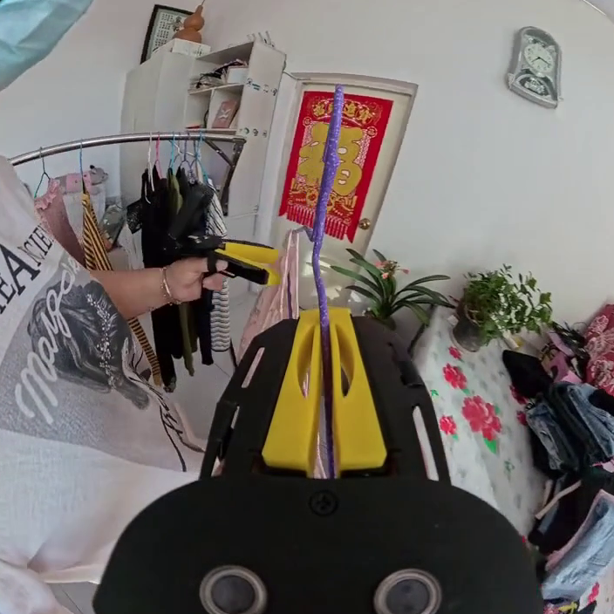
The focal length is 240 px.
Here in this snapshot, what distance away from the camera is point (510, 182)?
3.293ft

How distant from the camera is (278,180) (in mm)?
1765

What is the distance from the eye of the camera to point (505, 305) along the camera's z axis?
3.364ft

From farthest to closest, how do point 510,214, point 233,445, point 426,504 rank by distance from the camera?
point 510,214, point 233,445, point 426,504

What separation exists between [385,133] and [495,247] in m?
0.96

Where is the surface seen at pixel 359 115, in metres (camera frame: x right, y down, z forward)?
(0.330, -1.237, 1.288)

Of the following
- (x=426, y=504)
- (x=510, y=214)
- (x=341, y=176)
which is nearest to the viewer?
(x=426, y=504)

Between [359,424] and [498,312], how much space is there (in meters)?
1.35

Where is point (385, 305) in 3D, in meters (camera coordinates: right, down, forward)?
(0.451, -0.010, 1.376)

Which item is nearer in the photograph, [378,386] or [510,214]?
[378,386]

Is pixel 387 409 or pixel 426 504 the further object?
pixel 387 409

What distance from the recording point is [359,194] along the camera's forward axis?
4.912 ft

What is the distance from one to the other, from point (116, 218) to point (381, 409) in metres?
2.23

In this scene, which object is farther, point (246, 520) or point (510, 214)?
point (510, 214)

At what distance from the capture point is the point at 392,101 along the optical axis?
3.781 ft

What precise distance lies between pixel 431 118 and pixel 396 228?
0.73 m

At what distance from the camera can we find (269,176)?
5.721 ft

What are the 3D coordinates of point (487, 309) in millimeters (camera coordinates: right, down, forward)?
(904, 5, 1028)

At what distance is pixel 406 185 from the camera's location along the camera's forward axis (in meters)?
1.31

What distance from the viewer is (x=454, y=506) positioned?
0.04 metres

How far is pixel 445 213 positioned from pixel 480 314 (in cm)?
63.9

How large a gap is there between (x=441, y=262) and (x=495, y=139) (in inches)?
33.34

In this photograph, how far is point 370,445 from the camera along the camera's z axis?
60 millimetres
